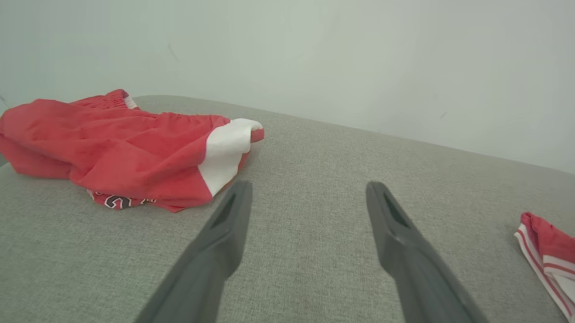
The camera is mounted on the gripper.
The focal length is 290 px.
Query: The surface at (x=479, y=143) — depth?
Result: Approximately 61.9 centimetres
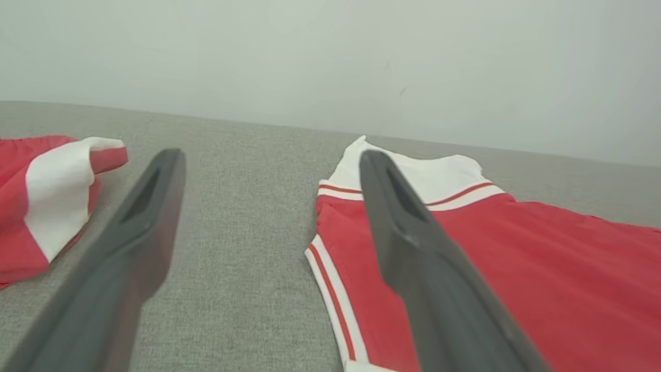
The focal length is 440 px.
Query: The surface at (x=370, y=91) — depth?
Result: Approximately 67.2 centimetres
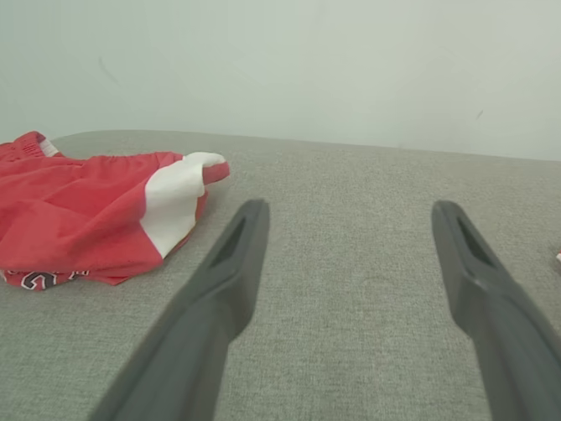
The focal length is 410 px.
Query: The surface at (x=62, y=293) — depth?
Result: Approximately 27.0 centimetres
